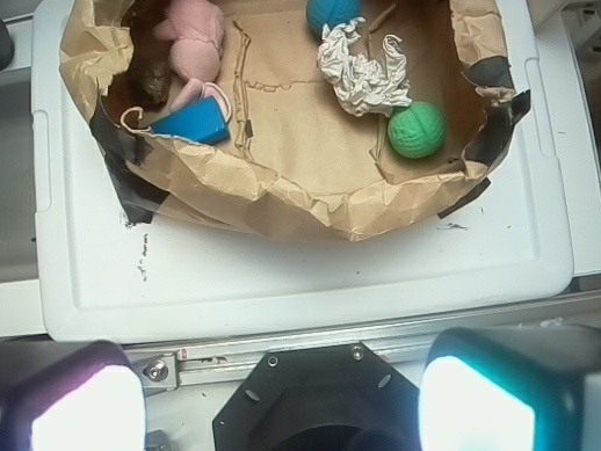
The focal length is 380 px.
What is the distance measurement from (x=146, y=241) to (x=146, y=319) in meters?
0.055

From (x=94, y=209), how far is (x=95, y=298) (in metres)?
0.065

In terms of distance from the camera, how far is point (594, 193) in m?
0.291

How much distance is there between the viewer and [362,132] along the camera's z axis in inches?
11.02

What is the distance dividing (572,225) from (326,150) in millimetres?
194

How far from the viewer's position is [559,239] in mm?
283

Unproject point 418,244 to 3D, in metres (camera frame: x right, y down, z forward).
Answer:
(0.083, 0.013, 0.276)

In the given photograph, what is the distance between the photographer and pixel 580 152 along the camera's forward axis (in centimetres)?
29.3

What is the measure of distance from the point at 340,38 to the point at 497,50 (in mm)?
101

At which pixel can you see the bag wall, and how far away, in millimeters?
(207, 159), 170 millimeters

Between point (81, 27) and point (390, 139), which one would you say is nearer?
point (81, 27)

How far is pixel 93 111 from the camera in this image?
176 millimetres

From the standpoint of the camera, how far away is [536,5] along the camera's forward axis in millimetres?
286

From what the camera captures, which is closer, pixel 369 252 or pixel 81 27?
pixel 81 27

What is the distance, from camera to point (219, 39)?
0.268 m

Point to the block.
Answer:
(194, 123)

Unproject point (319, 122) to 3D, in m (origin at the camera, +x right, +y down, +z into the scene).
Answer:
(0.014, -0.075, 0.280)

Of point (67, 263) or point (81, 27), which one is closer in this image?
point (81, 27)

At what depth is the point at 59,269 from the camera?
10.39 inches
